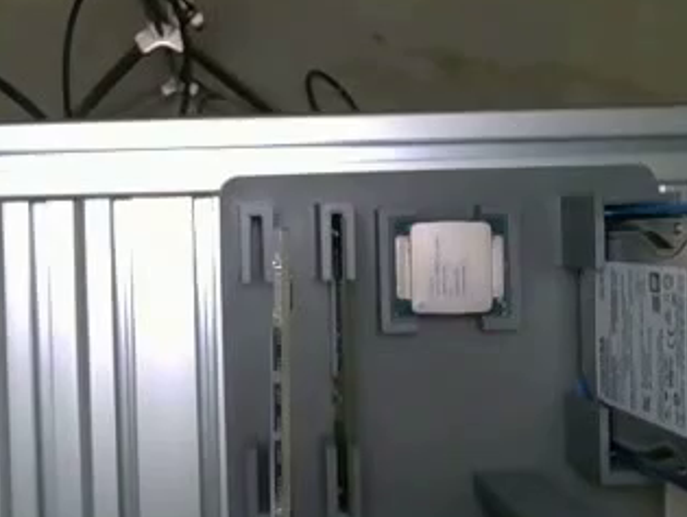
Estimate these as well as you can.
The distance from the camera to the grey holder at (526,406) comes out to 42.3 centimeters.
The grey holder at (526,406) and point (352,68) sit about 91.7 centimeters from each other.
The range from the camera to point (463,328) is 41.7 centimeters.
Relative to the camera, point (352,68) sits at a depth of 126.8 centimeters.
